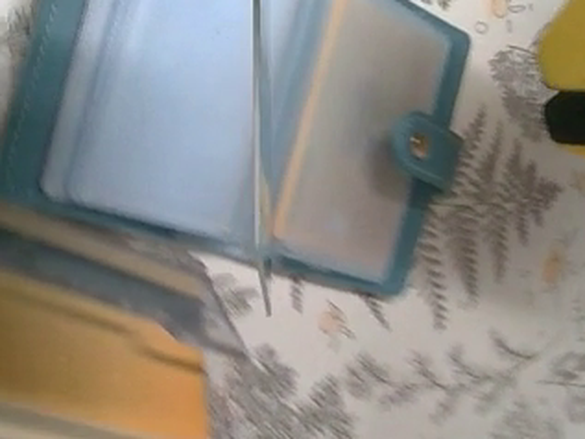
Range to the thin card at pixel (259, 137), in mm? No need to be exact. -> Roughly 223 mm.
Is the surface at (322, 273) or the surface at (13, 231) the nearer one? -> The surface at (13, 231).
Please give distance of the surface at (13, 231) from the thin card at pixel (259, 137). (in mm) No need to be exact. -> Roughly 79 mm.
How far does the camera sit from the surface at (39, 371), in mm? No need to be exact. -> Roughly 165 mm.
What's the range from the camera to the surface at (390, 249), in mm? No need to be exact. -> Roughly 265 mm.
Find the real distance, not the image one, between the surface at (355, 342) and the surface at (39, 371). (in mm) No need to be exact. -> Roughly 135 mm.
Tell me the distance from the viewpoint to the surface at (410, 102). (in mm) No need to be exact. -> Roughly 260 mm.
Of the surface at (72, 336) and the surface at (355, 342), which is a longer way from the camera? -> The surface at (355, 342).
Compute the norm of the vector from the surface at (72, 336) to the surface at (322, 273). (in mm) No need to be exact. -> Roughly 101 mm.
